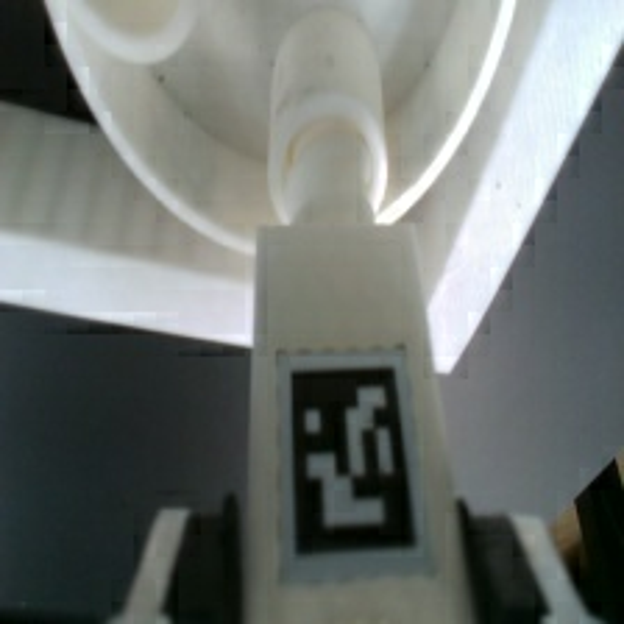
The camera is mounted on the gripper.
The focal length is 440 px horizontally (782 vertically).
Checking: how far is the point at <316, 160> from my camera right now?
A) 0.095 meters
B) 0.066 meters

A

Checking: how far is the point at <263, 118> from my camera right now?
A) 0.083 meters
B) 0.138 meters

B

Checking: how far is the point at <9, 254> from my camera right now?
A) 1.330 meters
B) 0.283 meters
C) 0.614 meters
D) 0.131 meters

D

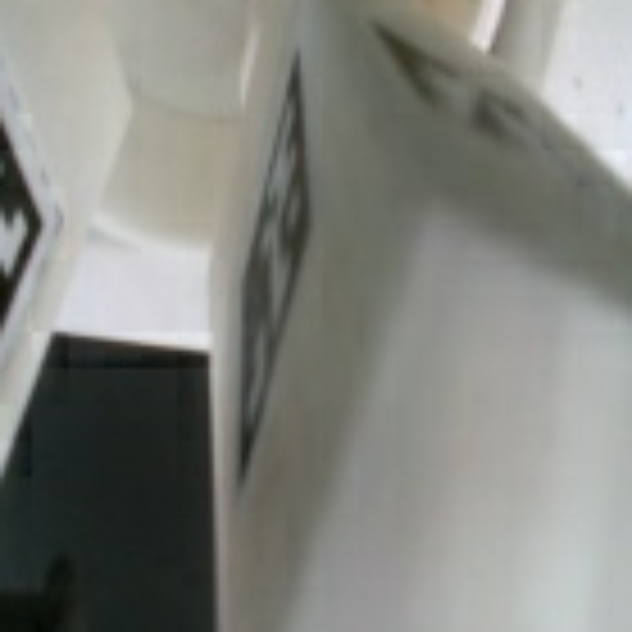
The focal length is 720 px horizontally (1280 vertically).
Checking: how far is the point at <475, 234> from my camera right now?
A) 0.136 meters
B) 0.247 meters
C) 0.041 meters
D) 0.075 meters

C

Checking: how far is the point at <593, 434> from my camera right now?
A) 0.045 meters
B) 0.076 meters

A

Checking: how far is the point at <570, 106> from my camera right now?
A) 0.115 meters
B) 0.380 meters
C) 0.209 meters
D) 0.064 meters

A

